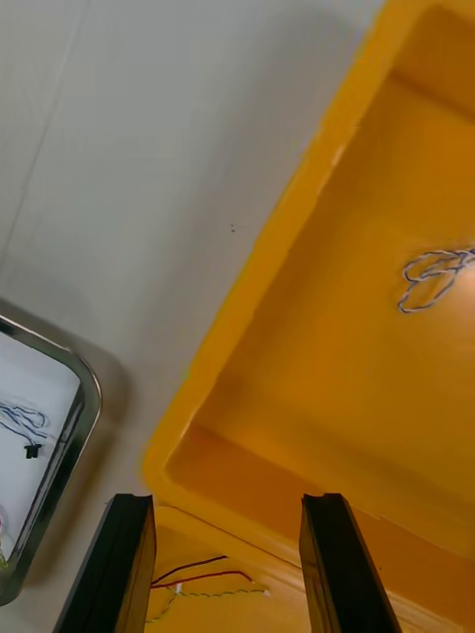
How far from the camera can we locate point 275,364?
280 millimetres

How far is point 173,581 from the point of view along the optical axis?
0.334 m

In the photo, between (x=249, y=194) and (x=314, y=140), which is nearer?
(x=314, y=140)

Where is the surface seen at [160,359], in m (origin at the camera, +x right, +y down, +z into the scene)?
(-0.051, 0.032, 0.290)

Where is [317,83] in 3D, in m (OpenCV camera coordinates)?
(0.054, -0.143, 0.237)

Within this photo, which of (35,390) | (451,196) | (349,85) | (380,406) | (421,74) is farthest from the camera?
(35,390)

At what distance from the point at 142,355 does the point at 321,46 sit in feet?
0.764

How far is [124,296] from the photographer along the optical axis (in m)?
0.280

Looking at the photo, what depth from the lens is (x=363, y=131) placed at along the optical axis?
0.237 m

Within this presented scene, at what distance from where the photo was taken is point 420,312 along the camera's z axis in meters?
0.261

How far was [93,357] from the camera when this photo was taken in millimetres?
293

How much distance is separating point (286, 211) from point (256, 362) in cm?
12.3

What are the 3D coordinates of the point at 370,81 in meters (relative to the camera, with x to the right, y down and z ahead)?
(0.066, -0.110, 0.181)

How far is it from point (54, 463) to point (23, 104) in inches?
10.45

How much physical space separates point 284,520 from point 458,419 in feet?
0.471

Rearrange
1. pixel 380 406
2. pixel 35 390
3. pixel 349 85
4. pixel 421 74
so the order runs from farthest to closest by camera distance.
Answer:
1. pixel 35 390
2. pixel 380 406
3. pixel 421 74
4. pixel 349 85

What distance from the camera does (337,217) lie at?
25.1 centimetres

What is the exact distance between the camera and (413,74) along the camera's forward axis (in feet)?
0.736

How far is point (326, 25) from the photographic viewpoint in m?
0.229

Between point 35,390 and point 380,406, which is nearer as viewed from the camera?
point 380,406

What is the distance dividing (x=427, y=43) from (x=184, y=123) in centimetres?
14.1

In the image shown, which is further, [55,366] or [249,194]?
[55,366]

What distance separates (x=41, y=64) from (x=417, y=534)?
1.419 ft
